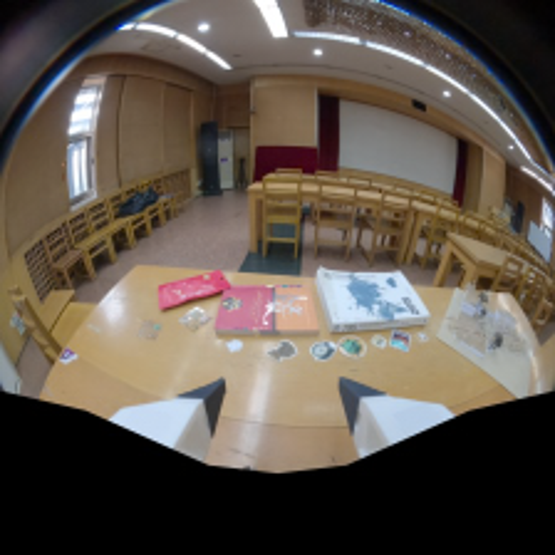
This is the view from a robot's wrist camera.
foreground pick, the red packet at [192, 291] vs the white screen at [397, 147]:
red packet
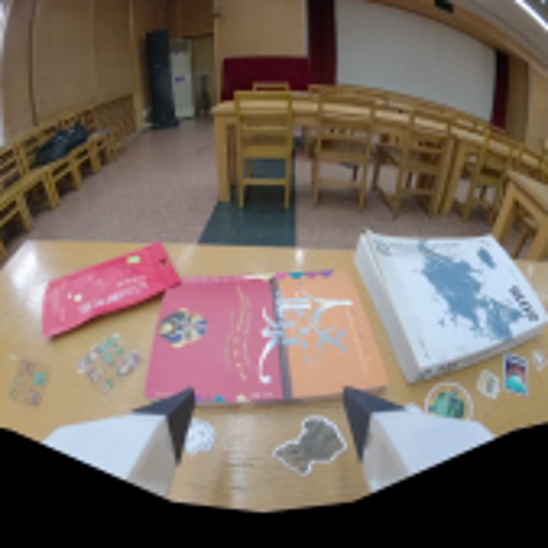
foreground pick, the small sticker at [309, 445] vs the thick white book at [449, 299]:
small sticker
